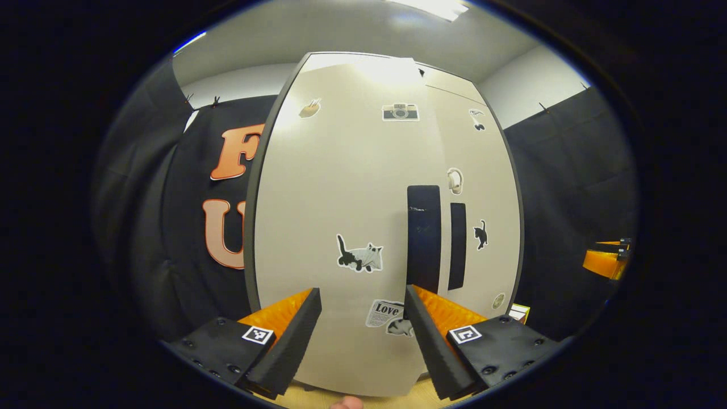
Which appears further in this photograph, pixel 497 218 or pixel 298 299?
pixel 497 218

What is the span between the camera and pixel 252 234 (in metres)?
0.22

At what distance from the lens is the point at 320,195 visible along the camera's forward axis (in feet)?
0.76

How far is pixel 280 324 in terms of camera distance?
3.04 inches

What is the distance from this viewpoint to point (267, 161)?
24.0 cm

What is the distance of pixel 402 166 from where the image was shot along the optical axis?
248mm

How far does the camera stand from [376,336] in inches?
7.59

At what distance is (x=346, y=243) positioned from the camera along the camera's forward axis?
0.724ft

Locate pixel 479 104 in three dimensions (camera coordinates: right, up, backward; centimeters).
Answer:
(30.1, 30.3, -32.2)

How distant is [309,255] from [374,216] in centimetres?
10.0

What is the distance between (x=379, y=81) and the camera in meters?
0.29

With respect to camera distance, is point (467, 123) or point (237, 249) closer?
point (467, 123)

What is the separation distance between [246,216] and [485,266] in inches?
15.92

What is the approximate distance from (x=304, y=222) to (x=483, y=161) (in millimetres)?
341

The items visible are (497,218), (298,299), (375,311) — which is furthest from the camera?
(497,218)

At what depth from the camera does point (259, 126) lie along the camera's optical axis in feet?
2.24

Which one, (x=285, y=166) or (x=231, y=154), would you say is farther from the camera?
(x=231, y=154)

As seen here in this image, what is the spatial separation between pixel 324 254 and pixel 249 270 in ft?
0.38

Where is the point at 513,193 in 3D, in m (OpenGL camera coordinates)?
(0.316, 0.032, -0.283)

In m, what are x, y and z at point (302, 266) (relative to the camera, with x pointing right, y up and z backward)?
(-0.077, -0.086, -0.212)

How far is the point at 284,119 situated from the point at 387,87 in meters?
0.21

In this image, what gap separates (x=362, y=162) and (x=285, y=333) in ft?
0.77

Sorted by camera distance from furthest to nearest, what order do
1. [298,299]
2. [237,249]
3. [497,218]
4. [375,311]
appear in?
[237,249]
[497,218]
[375,311]
[298,299]
